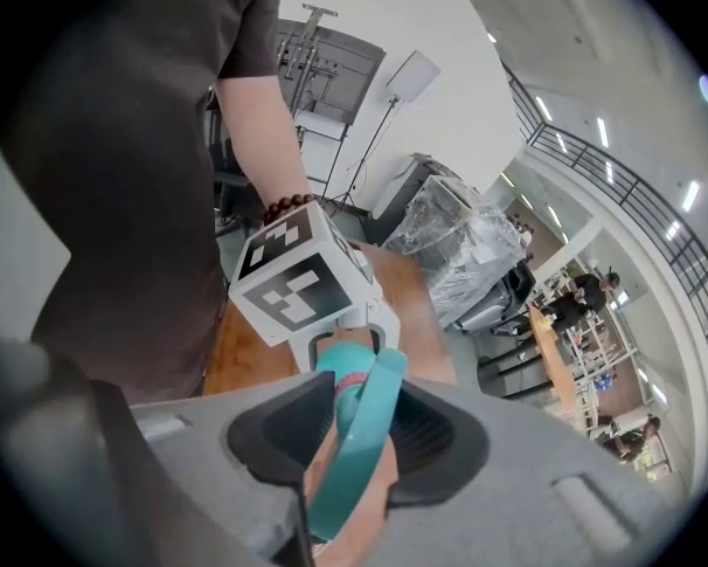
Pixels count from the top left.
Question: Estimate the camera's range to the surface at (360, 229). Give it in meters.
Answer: 1.923 meters

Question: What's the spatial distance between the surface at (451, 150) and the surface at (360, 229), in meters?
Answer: 1.356 meters

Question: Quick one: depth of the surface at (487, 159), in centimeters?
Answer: 157.9 centimeters

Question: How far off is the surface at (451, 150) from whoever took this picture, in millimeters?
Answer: 1483 millimeters

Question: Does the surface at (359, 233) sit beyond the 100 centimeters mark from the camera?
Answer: Yes

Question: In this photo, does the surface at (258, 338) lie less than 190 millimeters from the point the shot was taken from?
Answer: No

